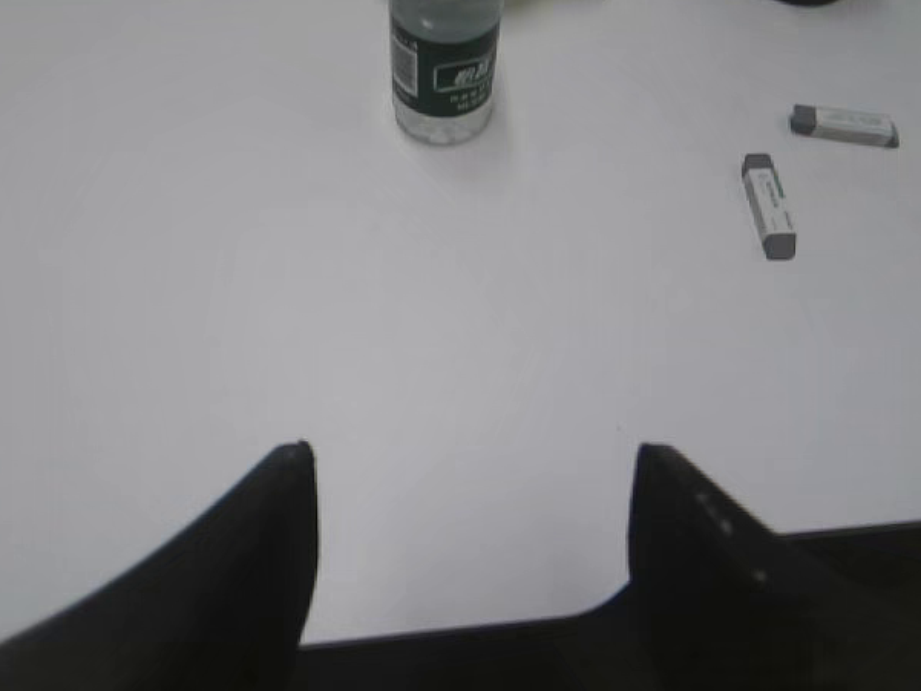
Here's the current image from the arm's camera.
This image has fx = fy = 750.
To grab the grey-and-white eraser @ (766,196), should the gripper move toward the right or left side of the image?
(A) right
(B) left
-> (A) right
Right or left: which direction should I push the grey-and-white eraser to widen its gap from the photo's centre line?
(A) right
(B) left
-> (A) right
